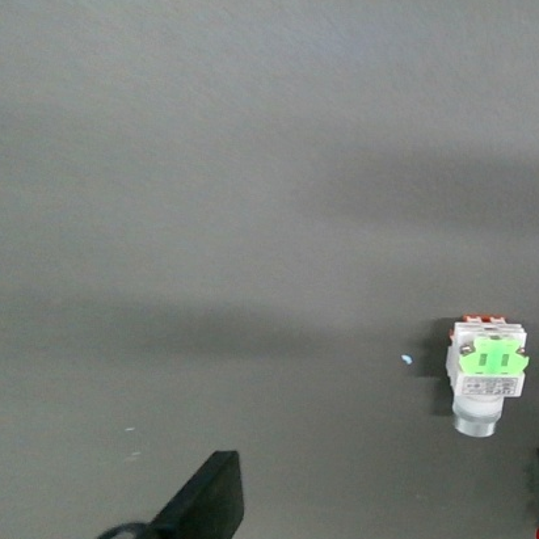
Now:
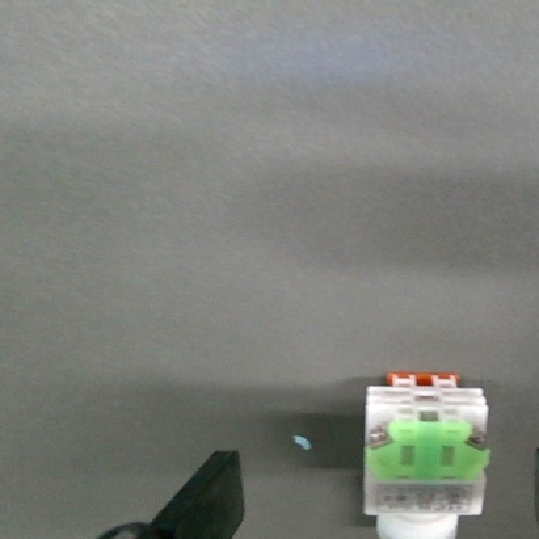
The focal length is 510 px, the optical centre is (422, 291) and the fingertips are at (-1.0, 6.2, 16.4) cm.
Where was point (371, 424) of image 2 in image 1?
[460, 342]
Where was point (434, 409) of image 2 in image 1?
[497, 334]
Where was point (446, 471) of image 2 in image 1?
[503, 369]
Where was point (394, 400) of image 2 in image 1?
[472, 329]
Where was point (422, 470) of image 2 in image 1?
[490, 368]
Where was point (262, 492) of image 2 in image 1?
[377, 392]
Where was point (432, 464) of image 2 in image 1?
[495, 365]
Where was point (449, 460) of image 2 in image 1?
[505, 363]
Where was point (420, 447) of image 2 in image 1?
[490, 355]
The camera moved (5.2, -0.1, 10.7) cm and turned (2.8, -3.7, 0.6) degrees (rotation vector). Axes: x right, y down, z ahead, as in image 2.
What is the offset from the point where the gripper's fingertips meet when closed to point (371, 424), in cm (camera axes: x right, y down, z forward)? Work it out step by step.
Same point in image 1: (460, 342)
Lens distortion: small
Corrected for the turn = (460, 342) rotated by (-2.8, 3.7, -0.6) degrees = (494, 367)
Shift in x = 494 - 371 = 123 px
Pixels from centre = 494 - 422 = 72 px
Depth = (focal length * move right - pixels from centre * move ahead) / shift = (510 * 5.2 - 72 * 10.7) / 123 = (2652 - 770.4) / 123 = 1881.6 / 123 = 15.3 cm
Right of the camera = (x - centre x) * depth / focal length = (371 - 422) * 15.3 / 510 = -1.5 cm
Down from the camera = (y - centre y) * depth / focal length = (424 - 291) * 15.3 / 510 = 4.0 cm
Offset = (right, down, depth) - fingertips = (-1.5, 4.0, 15.3) - (-1.0, 6.2, 16.4) = (-0.5, -2.2, -1.1) cm
Between the fingers? no
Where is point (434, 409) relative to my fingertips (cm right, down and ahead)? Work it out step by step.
Same point in image 1: (497, 334)
Lens distortion: small
Corrected for the turn = (497, 334) rotated by (-2.8, 3.7, -0.6) degrees = (532, 359)
Shift in x = 532 - 434 = 98 px
Pixels from centre = 532 - 422 = 110 px
Depth = (focal length * move right - pixels from centre * move ahead) / shift = (510 * 5.2 - 110 * 10.7) / 98 = (2652 - 1177) / 98 = 1475 / 98 = 15.1 cm
Right of the camera = (x - centre x) * depth / focal length = (434 - 422) * 15.1 / 510 = 0.4 cm
Down from the camera = (y - centre y) * depth / focal length = (409 - 291) * 15.1 / 510 = 3.5 cm
Offset = (right, down, depth) - fingertips = (0.4, 3.5, 15.1) - (-1.0, 6.2, 16.4) = (1.4, -2.7, -1.3) cm
Between the fingers? no
